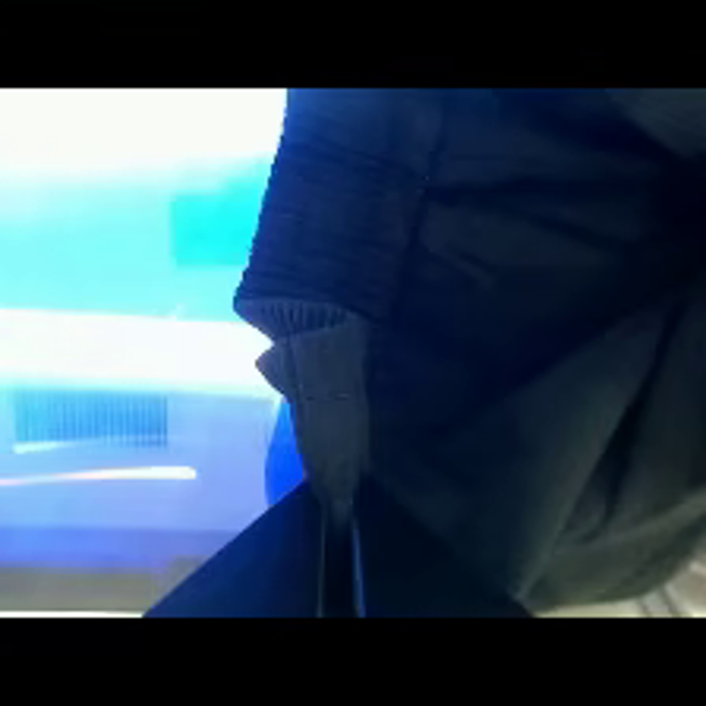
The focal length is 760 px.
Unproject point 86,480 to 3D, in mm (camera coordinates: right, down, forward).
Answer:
(-86, 41, 268)

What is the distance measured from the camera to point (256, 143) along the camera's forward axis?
22.3cm

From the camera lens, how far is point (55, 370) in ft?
0.822

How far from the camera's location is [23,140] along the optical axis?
22.1 cm

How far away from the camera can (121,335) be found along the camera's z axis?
247 millimetres

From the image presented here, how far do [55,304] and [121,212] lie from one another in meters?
0.038

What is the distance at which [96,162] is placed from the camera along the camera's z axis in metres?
0.226

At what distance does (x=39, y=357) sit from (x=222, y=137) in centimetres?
9.4

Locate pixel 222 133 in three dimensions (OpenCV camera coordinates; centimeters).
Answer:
(-3.1, -6.8, 22.3)

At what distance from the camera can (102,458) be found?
265 millimetres

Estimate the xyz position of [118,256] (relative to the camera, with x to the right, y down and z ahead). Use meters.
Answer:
(-0.066, -0.034, 0.236)

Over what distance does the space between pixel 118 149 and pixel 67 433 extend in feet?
0.323

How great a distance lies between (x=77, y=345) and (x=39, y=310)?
0.052 ft

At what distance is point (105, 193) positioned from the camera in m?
0.229

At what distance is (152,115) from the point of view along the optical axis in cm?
22.0

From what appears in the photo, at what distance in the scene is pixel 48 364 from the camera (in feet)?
0.818
